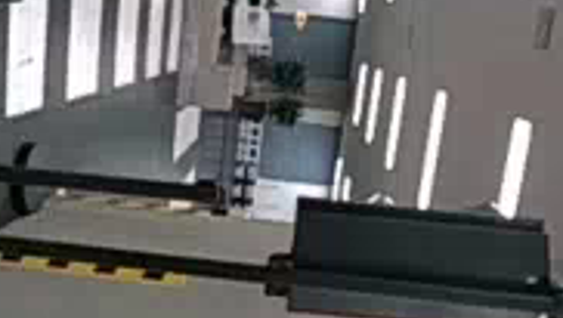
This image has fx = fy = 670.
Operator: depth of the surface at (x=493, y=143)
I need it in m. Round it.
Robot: 5.2 m or so.
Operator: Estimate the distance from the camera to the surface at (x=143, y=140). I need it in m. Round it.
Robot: It's 5.5 m away.
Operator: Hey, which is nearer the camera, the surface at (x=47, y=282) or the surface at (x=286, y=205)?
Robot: The surface at (x=47, y=282), by the look of it.
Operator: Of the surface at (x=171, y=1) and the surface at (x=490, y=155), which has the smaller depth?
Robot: Pretty sure it's the surface at (x=490, y=155).
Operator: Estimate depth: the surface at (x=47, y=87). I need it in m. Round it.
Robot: I'd estimate 3.1 m.
